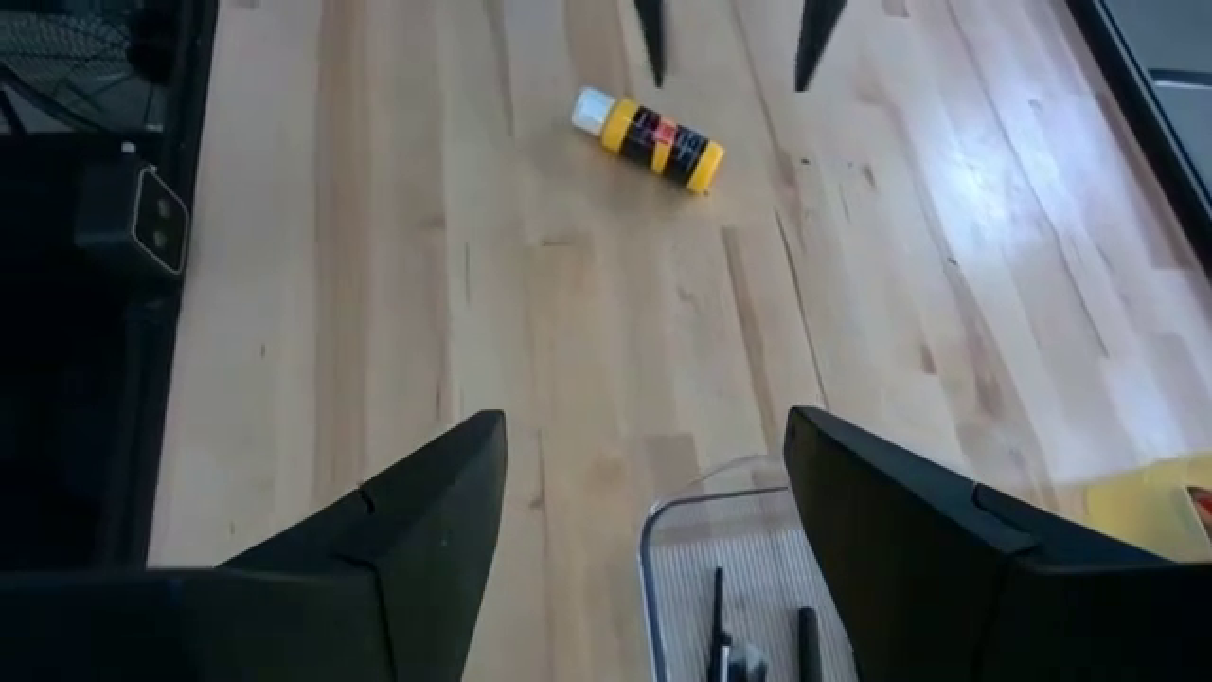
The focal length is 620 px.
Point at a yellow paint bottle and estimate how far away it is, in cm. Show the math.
Location: (637, 133)
Opposite edges: (576, 102), (714, 171)
Apparent span = sqrt((714 - 576)**2 + (171 - 102)**2) = 154 px
Physical span ~ 10.0 cm
Distance = focal length * physical span / apparent span = 620 * 10.0 / 154 = 40.3 cm
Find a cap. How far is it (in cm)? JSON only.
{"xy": [595, 103], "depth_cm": 39.9}
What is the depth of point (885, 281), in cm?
42.4
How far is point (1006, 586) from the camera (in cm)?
6.2
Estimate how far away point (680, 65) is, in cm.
46.1
